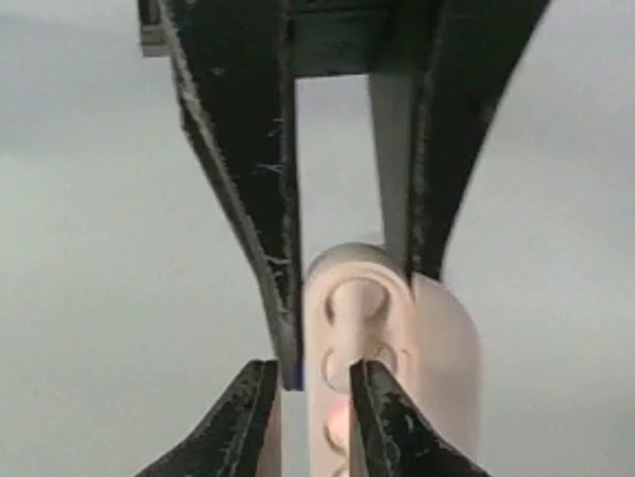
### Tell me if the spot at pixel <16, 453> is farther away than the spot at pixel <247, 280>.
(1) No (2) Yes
(1)

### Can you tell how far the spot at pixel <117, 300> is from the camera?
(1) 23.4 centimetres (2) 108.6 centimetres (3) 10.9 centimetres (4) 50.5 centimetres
(4)

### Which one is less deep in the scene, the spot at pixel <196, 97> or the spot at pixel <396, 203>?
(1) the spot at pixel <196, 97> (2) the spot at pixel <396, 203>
(1)

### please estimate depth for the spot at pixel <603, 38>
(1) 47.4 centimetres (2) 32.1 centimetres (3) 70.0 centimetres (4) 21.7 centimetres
(3)

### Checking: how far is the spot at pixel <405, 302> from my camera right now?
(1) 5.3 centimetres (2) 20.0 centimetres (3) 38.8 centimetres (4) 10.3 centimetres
(2)

